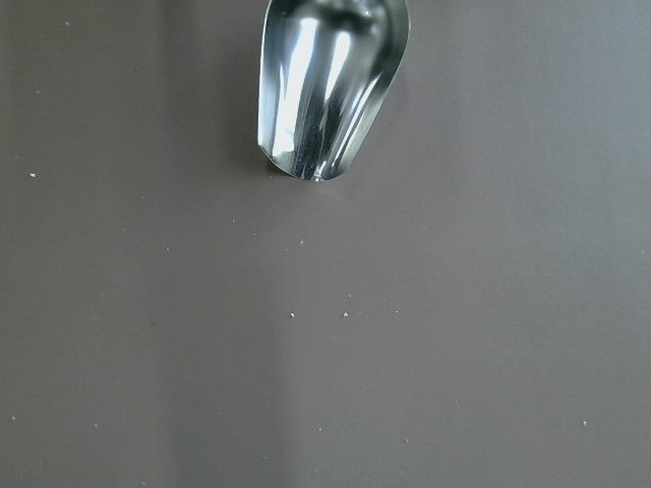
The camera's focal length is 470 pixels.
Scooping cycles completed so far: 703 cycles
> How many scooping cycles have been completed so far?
A total of 703 cycles have been completed so far.
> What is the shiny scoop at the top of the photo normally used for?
It is normally used for picking up and transferring loose material, such as grains or powder.
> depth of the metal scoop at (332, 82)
328 mm
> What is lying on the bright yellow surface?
The surface is dark grey-brown, not yellow.
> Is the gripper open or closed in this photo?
This cannot be determined, as no gripper jaws are plainly visible.
